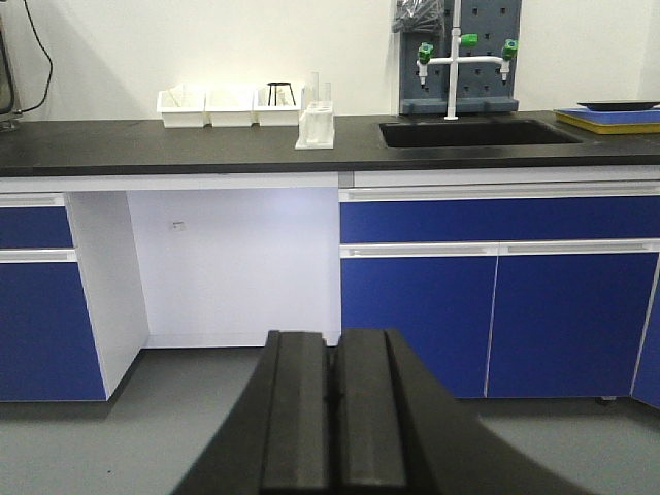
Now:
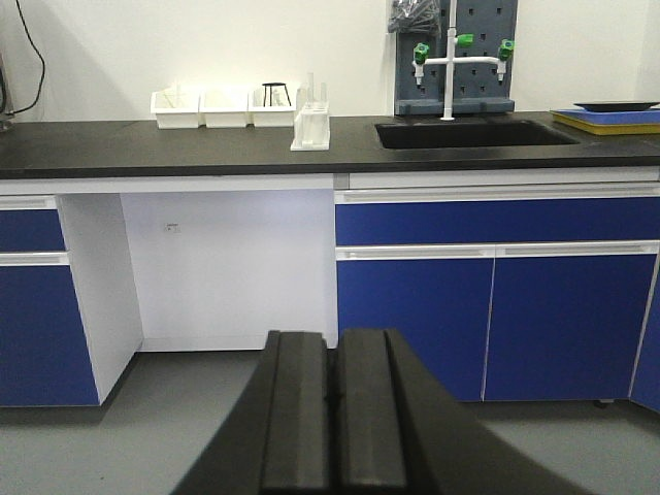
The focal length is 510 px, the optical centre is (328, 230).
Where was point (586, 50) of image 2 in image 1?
[589, 49]
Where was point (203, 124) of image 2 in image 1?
[209, 123]
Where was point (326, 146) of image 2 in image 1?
[330, 145]
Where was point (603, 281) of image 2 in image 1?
[606, 279]
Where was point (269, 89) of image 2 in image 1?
[274, 88]
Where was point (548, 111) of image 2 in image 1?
[551, 111]
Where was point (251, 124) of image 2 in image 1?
[256, 123]
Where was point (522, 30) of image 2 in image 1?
[526, 30]
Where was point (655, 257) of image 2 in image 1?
[657, 255]
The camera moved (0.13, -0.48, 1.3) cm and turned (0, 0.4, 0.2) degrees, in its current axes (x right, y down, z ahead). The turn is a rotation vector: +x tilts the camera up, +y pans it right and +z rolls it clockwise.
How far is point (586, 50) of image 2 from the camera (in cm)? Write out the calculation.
In image 1: (589, 49)
Lens distortion: small
Corrected for the turn = (589, 49) rotated by (0, -0.4, -0.2) degrees = (584, 49)
Shift in x = 584 - 586 = -2 px, too small to triangulate
Depth: about 178.1 cm
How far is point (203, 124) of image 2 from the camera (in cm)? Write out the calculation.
In image 1: (209, 123)
Lens distortion: small
Corrected for the turn = (209, 123) rotated by (0, -0.4, -0.2) degrees = (205, 123)
Shift in x = 205 - 203 = 2 px, too small to triangulate
Depth: about 170.1 cm
